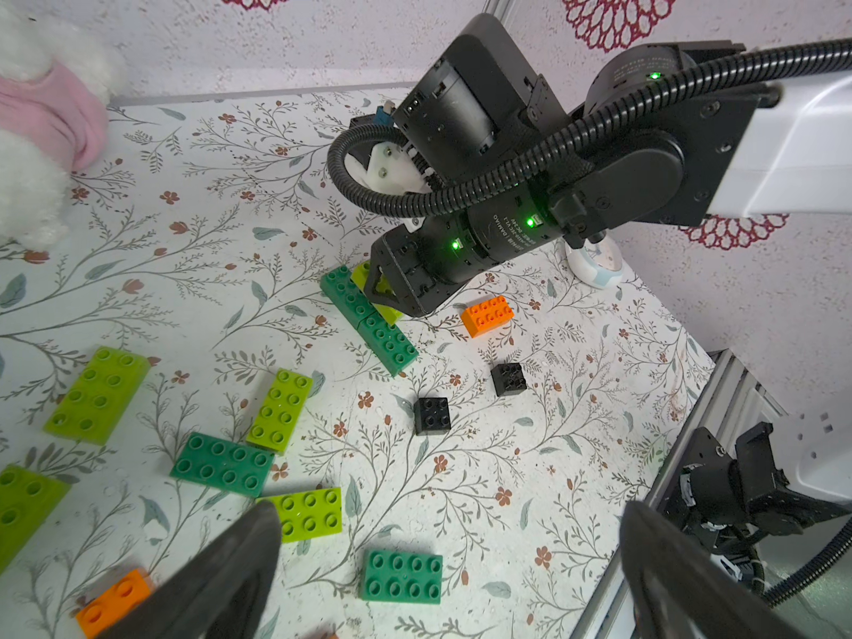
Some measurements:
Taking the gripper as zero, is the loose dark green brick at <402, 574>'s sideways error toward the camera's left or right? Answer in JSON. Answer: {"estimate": "left"}
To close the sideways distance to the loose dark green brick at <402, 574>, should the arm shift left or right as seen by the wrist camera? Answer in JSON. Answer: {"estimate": "left"}
